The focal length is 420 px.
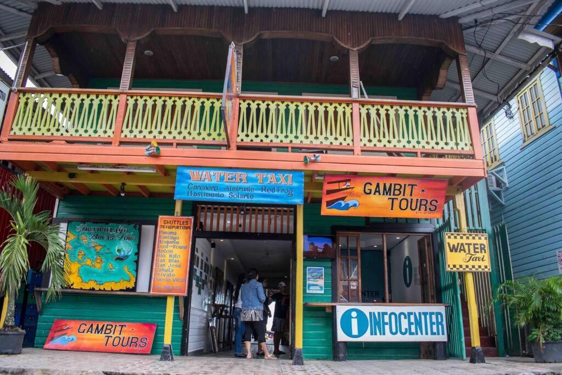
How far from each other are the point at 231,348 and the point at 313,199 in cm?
628

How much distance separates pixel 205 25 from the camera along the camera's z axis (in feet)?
29.1

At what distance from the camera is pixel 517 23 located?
8883 mm

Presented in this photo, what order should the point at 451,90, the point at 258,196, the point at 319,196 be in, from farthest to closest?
the point at 451,90, the point at 319,196, the point at 258,196

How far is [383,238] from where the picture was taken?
967cm

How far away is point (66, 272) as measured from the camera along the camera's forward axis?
8883 mm

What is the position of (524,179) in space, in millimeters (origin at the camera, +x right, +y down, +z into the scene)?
(7060, -222, 12219)

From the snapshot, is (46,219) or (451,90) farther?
(451,90)

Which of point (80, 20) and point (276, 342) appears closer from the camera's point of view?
point (80, 20)

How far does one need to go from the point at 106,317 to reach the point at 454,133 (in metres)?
8.12

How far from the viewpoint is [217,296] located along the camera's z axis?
1233cm

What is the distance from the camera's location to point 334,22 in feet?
29.3

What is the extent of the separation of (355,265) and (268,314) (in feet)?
7.82

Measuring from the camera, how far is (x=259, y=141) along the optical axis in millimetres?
8164

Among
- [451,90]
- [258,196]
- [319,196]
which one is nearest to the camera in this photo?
[258,196]

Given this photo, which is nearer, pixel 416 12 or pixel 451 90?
pixel 416 12

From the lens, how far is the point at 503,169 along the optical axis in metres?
13.5

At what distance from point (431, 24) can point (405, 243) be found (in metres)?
5.57

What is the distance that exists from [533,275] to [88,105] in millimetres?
9897

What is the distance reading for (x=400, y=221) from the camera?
995 centimetres

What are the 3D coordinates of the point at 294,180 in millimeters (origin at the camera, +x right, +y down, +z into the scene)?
(263, -134, 7949)

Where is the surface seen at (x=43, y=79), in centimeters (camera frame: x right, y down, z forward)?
(-646, -294, 1148)

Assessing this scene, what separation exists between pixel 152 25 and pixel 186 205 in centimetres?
393
